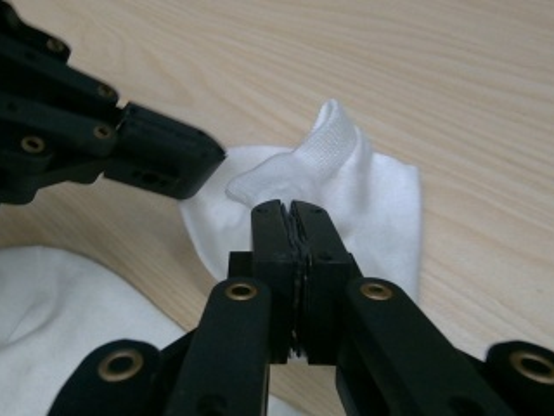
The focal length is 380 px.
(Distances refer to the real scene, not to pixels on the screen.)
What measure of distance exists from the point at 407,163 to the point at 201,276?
0.361 ft

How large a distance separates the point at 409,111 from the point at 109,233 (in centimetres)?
16.4

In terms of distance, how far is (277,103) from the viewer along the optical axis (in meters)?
0.211

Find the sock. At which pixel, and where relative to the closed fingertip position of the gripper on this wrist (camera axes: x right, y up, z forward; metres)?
(369, 208), offset (0.037, 0.006, 0.049)

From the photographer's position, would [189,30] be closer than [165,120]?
No

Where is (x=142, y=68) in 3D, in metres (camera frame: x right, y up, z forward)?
(-0.084, 0.088, 0.231)

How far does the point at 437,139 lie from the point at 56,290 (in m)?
0.191

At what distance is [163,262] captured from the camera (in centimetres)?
16.0

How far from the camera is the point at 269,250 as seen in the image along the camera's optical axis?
7.8 cm

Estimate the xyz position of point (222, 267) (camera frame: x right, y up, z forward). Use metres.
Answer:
(-0.020, -0.021, 0.134)

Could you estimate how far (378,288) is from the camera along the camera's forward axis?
0.238 ft

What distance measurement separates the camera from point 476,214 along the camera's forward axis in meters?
0.171

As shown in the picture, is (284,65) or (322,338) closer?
(322,338)

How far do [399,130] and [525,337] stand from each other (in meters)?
0.106

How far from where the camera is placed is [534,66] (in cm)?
22.1

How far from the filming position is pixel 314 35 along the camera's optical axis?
0.242m

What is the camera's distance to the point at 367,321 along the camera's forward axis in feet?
0.206

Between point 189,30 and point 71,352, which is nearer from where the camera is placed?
point 71,352
